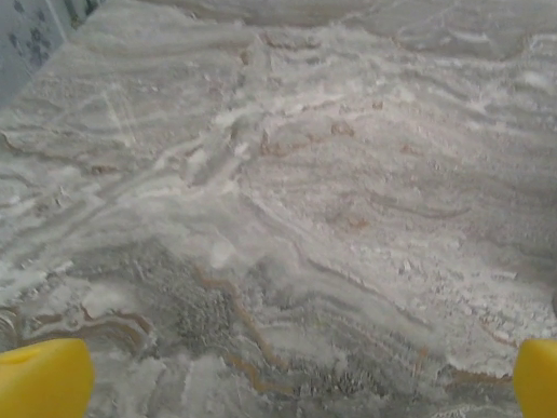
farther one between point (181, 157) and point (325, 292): Point (181, 157)
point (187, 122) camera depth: 27.1 centimeters
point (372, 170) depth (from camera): 22.7 centimeters
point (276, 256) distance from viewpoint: 19.3 centimeters
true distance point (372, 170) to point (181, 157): 10.9 centimeters
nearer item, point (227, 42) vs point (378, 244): Point (378, 244)
